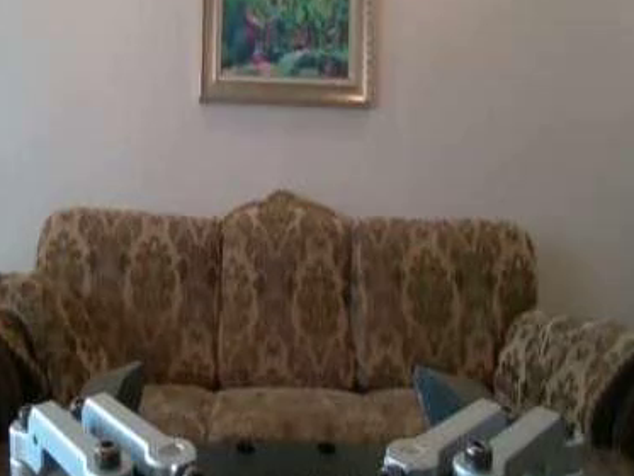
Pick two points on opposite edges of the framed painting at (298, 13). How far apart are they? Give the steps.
Real size ≈ 78.1 cm
Edges: (204, 11), (369, 15)
Apparent size = √((369 − 204)² + (15 − 11)²) = 165 px
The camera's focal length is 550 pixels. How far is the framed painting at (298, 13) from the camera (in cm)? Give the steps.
Distance from the camera = focal length × real size / apparent size = 550 × 78.1 / 165 = 260.3 cm
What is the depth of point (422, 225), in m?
2.283
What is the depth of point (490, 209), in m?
2.552
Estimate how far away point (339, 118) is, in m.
2.594
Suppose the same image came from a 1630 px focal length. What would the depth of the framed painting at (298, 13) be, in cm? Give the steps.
Distance from the camera = focal length × real size / apparent size = 1630 × 78.1 / 165 = 771.5 cm
